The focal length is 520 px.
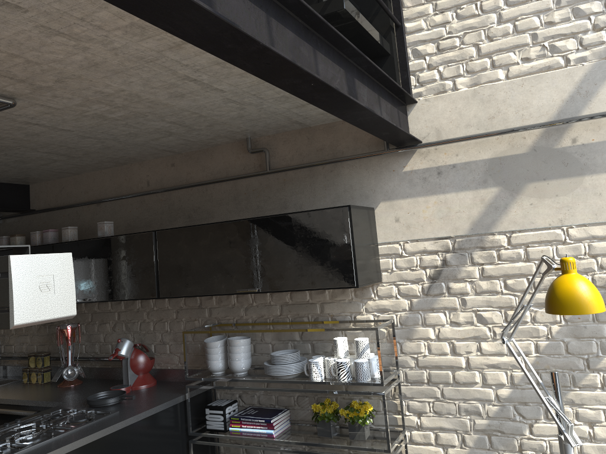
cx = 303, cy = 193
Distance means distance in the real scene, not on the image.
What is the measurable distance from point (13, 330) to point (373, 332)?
124 inches

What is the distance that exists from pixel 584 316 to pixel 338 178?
4.79ft

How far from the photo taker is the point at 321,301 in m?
3.13

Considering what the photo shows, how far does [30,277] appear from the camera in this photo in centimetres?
87

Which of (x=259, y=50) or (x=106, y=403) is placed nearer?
(x=259, y=50)

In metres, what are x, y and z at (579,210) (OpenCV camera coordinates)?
(1.34, 0.09, 2.54)

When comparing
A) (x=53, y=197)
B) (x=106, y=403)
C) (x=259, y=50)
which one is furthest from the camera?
(x=53, y=197)

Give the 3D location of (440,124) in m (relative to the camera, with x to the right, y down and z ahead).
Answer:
(0.75, -0.38, 2.87)

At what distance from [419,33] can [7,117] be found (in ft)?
7.19

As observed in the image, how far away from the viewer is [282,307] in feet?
10.6

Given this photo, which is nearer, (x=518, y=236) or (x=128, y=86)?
(x=128, y=86)

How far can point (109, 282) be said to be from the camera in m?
3.37

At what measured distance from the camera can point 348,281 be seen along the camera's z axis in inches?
104

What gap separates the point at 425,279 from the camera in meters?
2.86

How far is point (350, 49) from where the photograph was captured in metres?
2.07

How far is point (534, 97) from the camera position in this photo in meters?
2.67

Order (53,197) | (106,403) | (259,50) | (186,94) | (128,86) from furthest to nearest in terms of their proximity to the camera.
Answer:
(53,197), (106,403), (186,94), (128,86), (259,50)

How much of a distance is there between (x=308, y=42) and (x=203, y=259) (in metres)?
1.65

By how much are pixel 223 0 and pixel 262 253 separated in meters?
1.74

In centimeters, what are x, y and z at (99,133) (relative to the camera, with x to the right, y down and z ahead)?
(-115, -33, 295)

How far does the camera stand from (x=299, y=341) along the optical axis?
10.3ft

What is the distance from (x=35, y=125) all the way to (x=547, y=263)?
2.48m

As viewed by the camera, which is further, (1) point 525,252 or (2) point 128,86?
(1) point 525,252
